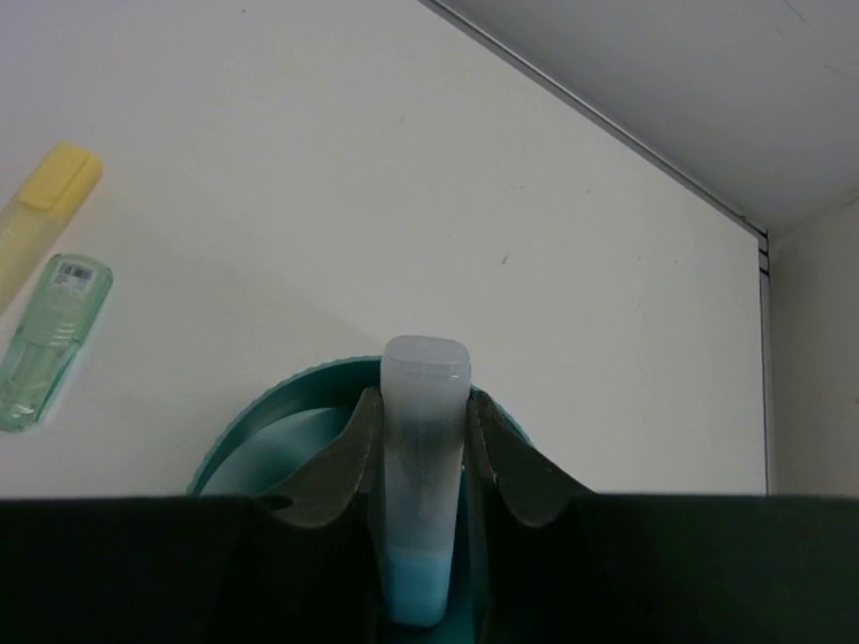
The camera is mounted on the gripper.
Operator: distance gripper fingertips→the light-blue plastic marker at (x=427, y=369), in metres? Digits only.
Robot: 0.017
